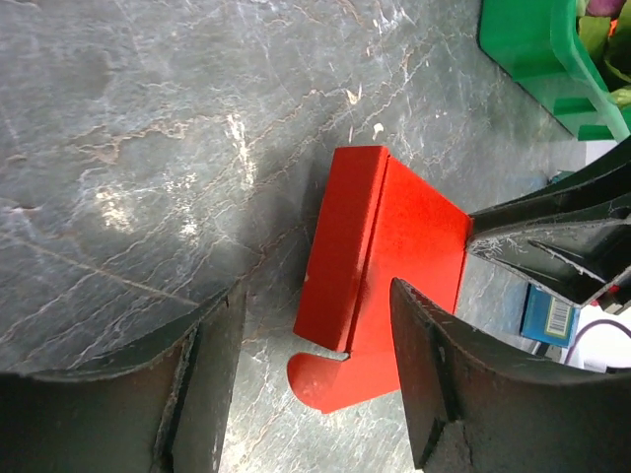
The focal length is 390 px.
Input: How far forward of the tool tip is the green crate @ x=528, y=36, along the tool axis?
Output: About 17.8 cm
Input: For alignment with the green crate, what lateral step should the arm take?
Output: Right: 13.8 cm
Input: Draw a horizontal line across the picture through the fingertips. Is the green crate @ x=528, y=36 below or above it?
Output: Above
